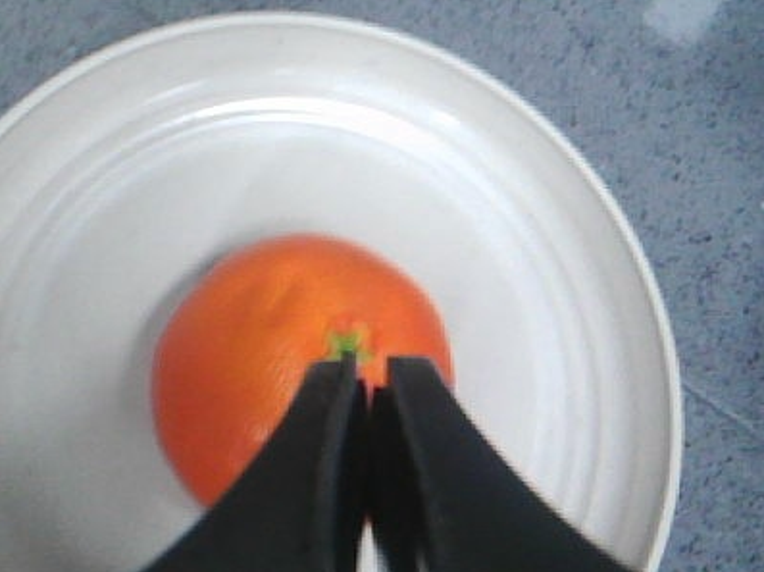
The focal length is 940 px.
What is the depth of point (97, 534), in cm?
23.4
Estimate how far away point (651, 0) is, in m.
0.332
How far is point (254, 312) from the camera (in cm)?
20.9
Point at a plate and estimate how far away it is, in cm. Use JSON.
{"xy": [203, 137], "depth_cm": 27.1}
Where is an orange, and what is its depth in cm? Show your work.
Pixel: (287, 303)
Opposite edges: (154, 412), (413, 283)
Apparent size = sqrt((413 - 154)^2 + (412 - 283)^2) = 289 px
True size: about 6.6 cm
Distance from the camera = focal length * true size / apparent size = 940 * 6.6 / 289 = 21.5 cm
